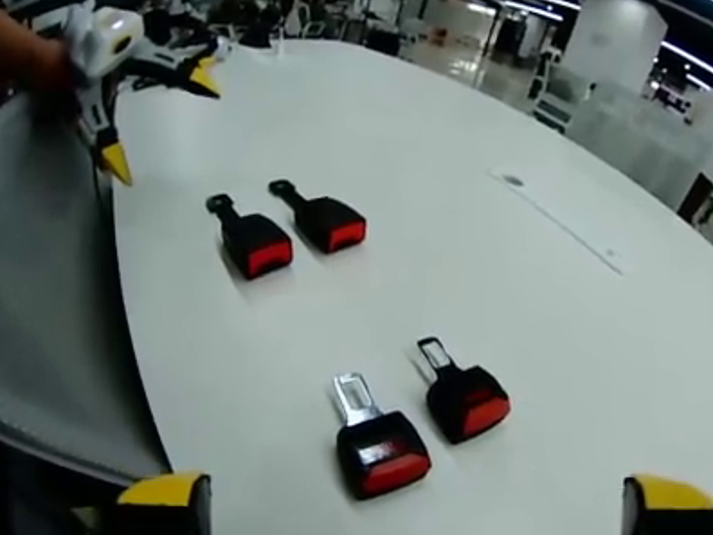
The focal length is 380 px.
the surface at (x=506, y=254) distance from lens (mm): 428
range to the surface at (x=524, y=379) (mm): 287
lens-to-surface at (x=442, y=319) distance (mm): 328
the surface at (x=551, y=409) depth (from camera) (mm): 265
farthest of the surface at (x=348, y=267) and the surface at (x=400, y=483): surface at (x=348, y=267)
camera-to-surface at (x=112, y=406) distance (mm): 217
